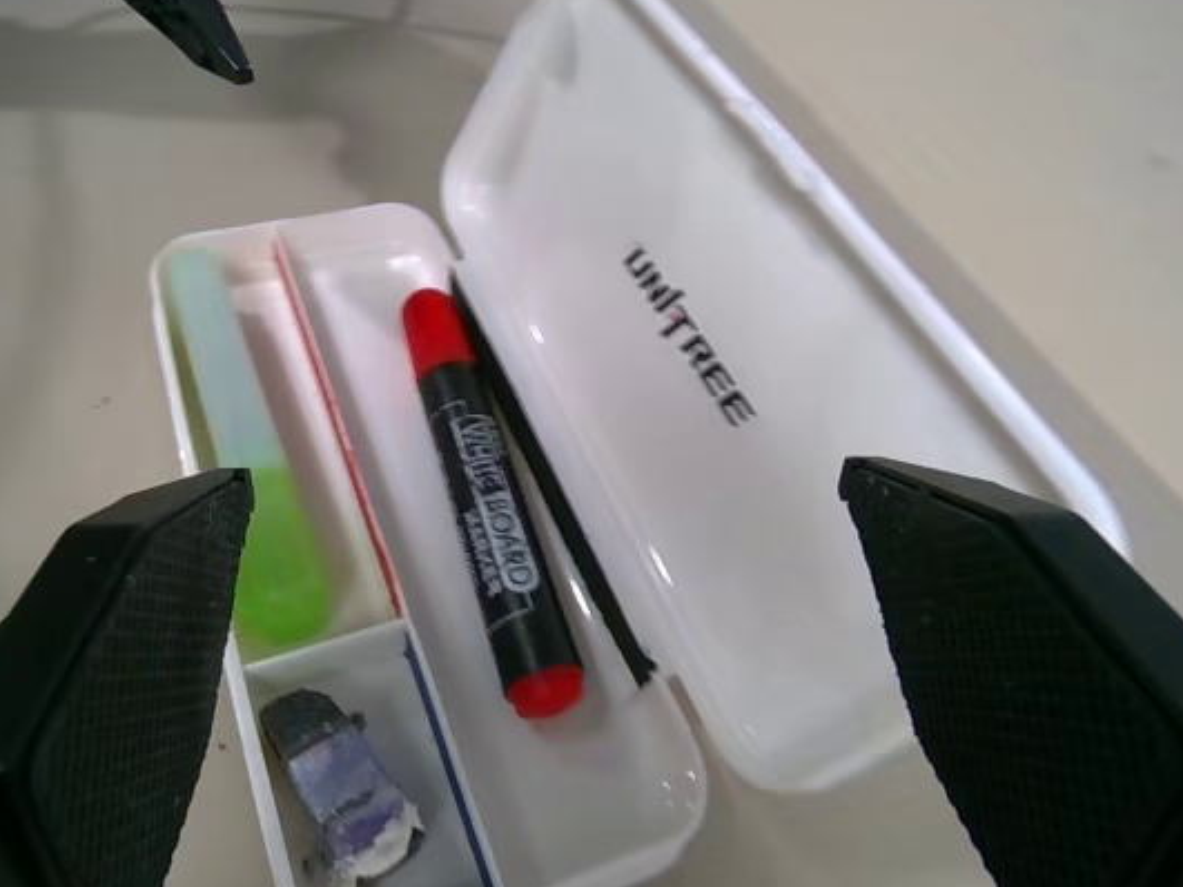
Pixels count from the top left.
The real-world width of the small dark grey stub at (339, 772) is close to 1.8 centimeters.
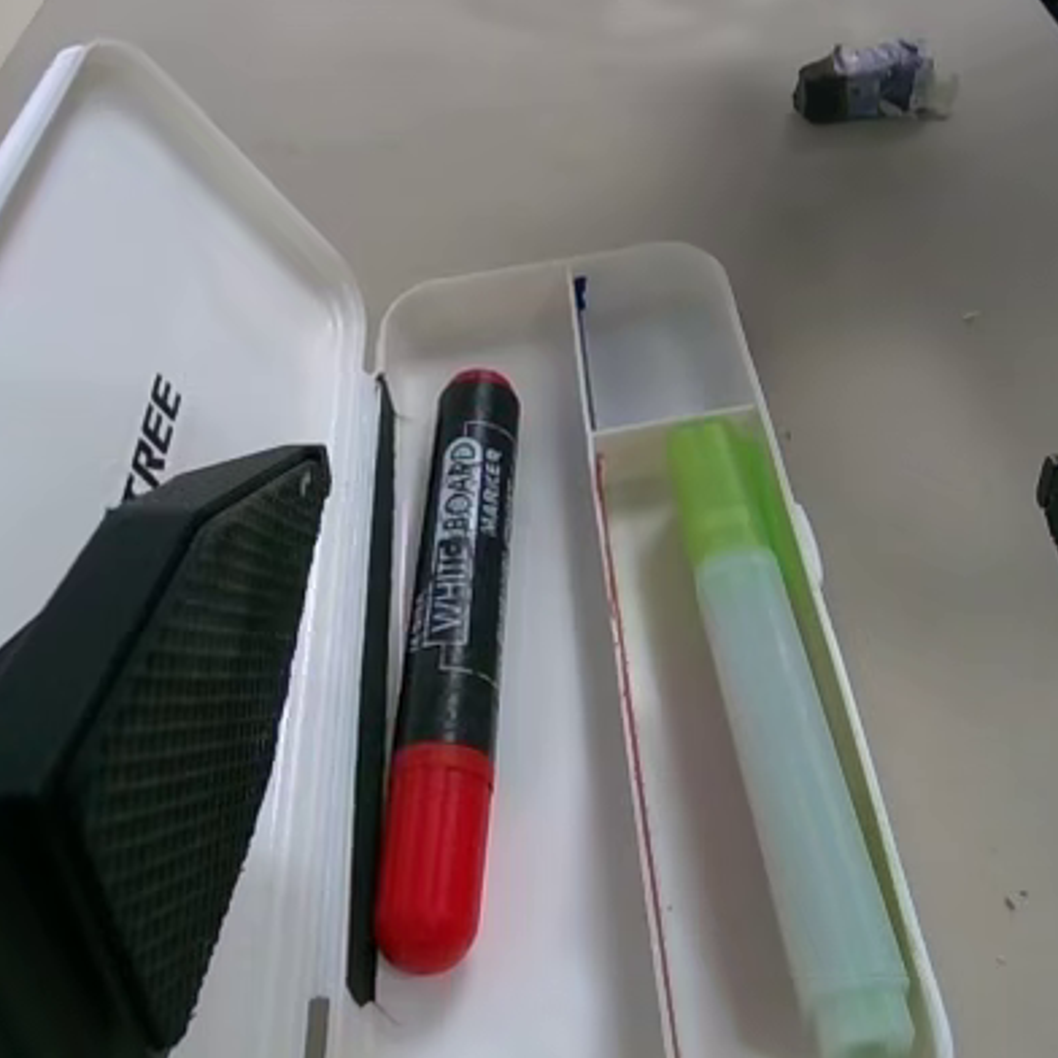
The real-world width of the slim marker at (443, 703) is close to 1.6 centimeters.
